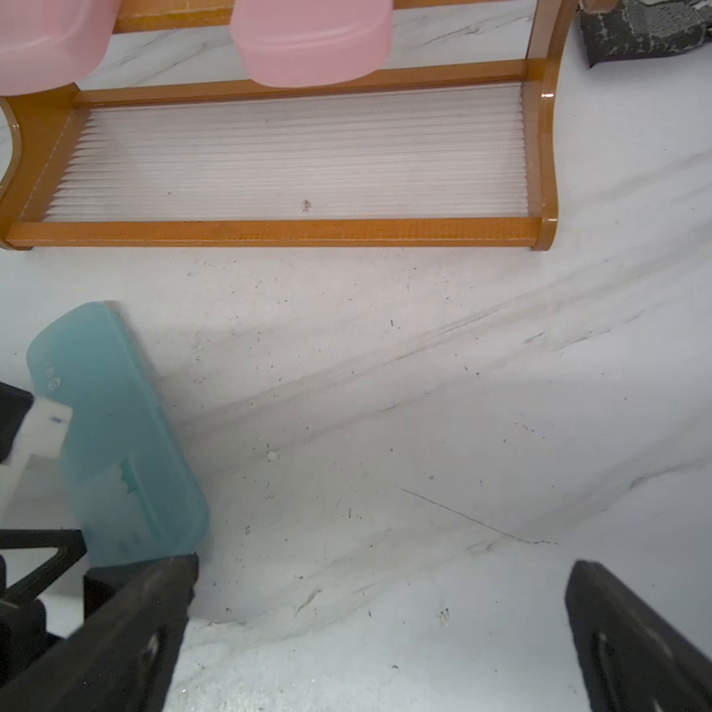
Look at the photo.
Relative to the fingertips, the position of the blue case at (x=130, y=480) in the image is higher.
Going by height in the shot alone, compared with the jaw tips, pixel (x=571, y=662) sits lower.
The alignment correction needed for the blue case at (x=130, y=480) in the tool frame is 17.5 cm left and 10.7 cm down.
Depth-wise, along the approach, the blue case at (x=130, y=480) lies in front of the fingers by 14.7 cm.
